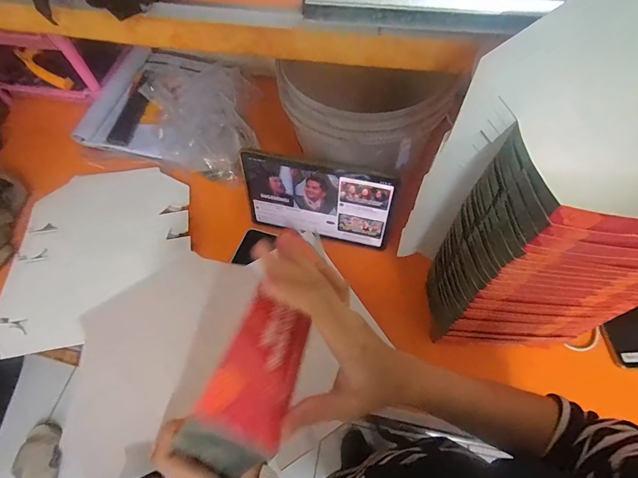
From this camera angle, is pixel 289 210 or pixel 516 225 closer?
pixel 516 225

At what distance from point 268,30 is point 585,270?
41.4cm

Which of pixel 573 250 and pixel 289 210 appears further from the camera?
pixel 289 210

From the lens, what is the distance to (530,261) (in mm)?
317

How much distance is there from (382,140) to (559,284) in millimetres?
259

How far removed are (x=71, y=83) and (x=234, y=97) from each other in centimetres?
40.2

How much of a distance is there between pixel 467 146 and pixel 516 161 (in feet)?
0.18

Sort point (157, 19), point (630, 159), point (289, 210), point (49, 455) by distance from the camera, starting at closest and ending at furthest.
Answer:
point (630, 159) → point (157, 19) → point (289, 210) → point (49, 455)

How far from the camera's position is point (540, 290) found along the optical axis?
36.5cm

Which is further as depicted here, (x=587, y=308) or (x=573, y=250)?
(x=587, y=308)

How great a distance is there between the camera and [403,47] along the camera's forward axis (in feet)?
1.23

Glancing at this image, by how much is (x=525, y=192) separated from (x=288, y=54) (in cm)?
29.7

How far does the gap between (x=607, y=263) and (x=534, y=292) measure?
76 millimetres

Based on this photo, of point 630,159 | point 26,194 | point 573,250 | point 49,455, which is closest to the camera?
point 573,250

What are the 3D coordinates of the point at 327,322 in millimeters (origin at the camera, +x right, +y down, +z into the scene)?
(6, 57, 234)

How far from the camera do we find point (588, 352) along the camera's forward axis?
20.52 inches

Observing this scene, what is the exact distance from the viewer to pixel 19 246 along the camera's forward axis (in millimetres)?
625

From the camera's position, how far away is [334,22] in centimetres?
36.9

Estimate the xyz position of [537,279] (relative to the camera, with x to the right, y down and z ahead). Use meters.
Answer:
(0.217, 0.041, 0.344)

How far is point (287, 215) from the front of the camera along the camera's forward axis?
2.026ft

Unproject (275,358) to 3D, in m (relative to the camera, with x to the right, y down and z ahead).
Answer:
(-0.031, 0.086, 0.247)

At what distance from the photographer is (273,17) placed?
387mm

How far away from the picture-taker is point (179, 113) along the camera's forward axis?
656mm
